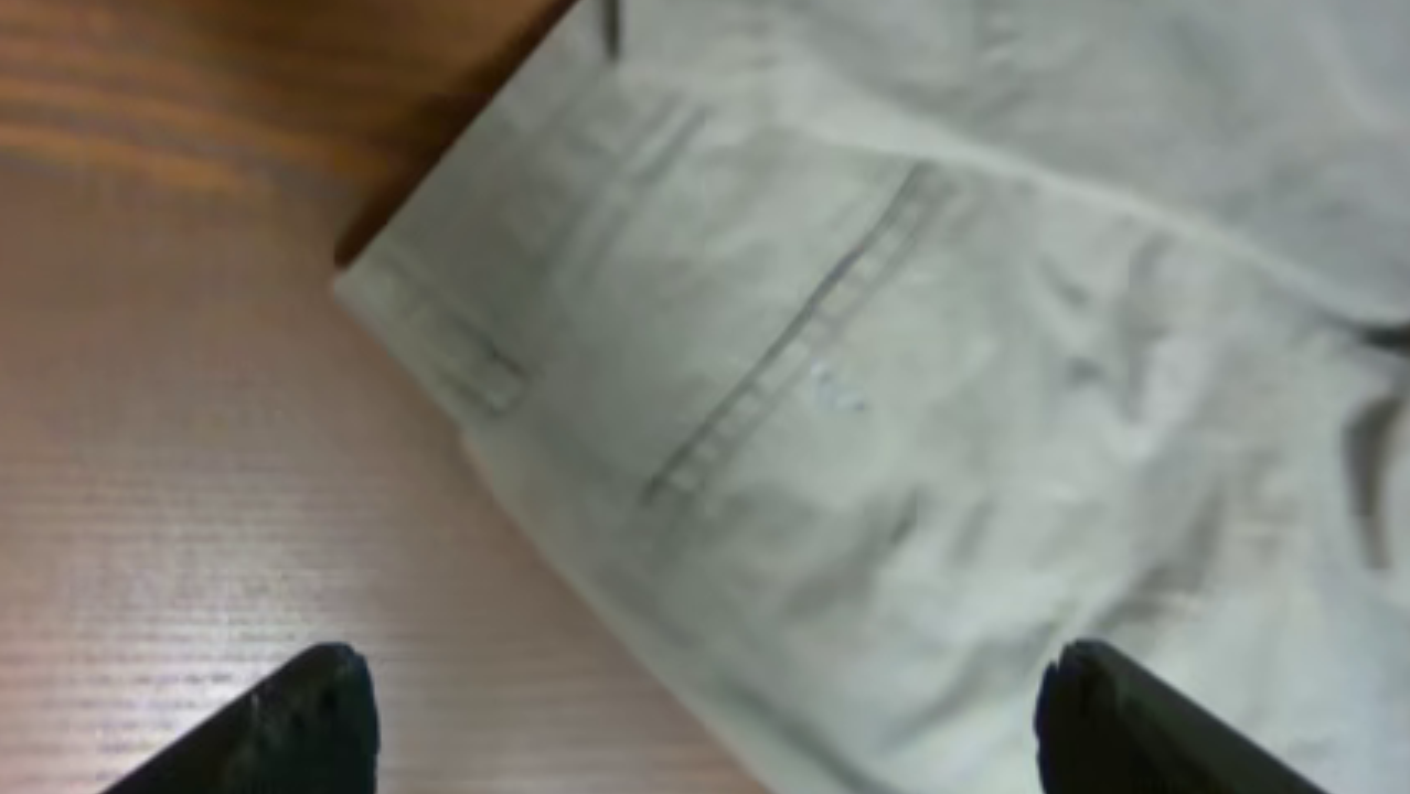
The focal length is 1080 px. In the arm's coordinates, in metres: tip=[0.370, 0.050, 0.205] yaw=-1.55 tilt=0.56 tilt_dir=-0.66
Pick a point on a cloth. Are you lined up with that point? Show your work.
Cloth: pixel (1127, 107)
Spot straight below the gripper: (424, 415)
Error right in the image ≈ 0.230 m
Error up in the image ≈ 0.097 m
Image right, in the arm's axes = (cos(yaw), sin(yaw)) = (cos(-1.55), sin(-1.55)) = (0.021, -1.000)
Image up, in the arm's axes = (-sin(yaw), cos(yaw)) = (1.000, 0.021)
Move = error right × image right + error up × image up = 0.230 × (0.021, -1.000) + 0.097 × (1.000, 0.021) = (0.102, -0.228) m
New position = tip + move = (0.370, 0.050) + (0.102, -0.228) = (0.472, -0.178) m
Distance to move = √(0.102² + (-0.228)²) = 0.250 m
Lined up (within 0.02 m)? 0.250 ≥ 0.02, so no
